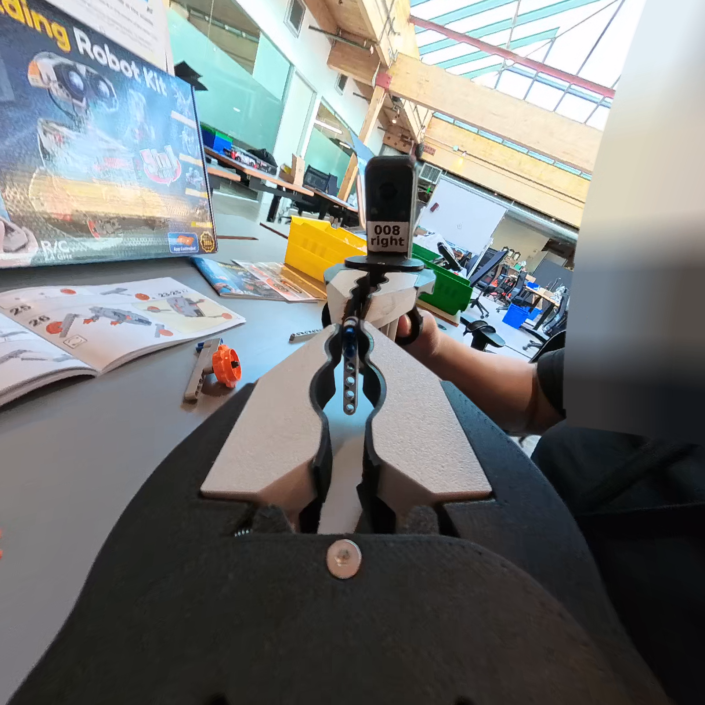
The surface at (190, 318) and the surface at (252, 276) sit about 20.9 centimeters from each other.
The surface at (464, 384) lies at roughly 37.6 centimeters from the camera.
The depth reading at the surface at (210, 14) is 367.3 centimeters.
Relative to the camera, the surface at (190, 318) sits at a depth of 34.2 centimeters.
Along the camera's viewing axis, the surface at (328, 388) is 10.7 centimeters out.
